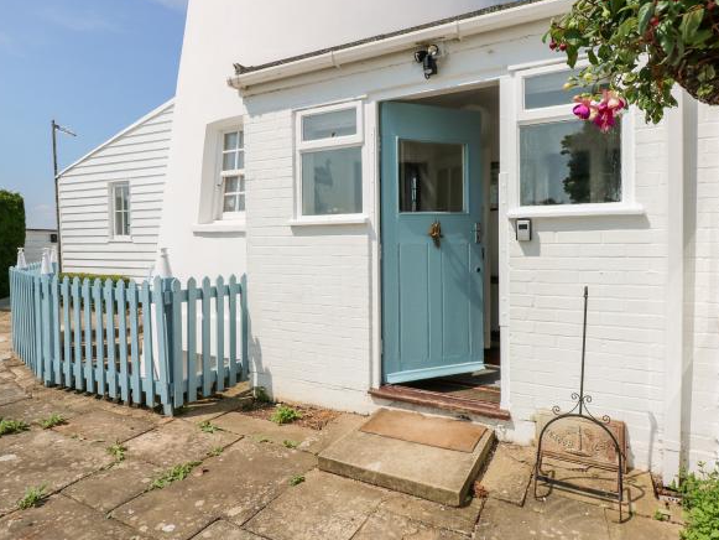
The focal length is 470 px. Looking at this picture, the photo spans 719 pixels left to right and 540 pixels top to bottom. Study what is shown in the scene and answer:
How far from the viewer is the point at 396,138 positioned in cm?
452

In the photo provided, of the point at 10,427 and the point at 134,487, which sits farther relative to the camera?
the point at 10,427

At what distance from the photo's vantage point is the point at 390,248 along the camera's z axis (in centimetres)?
459

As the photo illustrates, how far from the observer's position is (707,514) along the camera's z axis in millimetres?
2815

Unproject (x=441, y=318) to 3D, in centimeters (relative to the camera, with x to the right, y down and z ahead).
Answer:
(82, 49, 482)

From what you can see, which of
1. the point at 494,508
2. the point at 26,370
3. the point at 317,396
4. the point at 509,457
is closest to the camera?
the point at 494,508

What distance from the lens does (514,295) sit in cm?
389

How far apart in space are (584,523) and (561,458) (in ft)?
1.80

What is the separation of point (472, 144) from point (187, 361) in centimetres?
384

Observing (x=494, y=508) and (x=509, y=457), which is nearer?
(x=494, y=508)

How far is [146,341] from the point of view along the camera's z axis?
4896 millimetres

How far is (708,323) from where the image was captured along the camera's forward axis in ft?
10.8

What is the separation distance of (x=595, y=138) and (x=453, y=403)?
247cm

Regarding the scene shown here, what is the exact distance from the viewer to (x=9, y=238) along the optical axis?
42.0 feet

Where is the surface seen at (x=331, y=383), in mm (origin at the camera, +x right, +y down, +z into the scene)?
(-298, 1149, 4822)

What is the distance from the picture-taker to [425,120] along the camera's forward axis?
183 inches

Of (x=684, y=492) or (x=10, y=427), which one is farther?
(x=10, y=427)

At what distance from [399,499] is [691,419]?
6.88ft

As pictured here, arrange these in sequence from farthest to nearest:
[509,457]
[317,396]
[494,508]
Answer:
[317,396]
[509,457]
[494,508]

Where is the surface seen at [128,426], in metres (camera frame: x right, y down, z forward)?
(-2.27, 1.53, 4.55)

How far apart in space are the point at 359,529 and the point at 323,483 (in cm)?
59

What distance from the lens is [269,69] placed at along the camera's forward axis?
187 inches

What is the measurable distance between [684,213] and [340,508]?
307cm
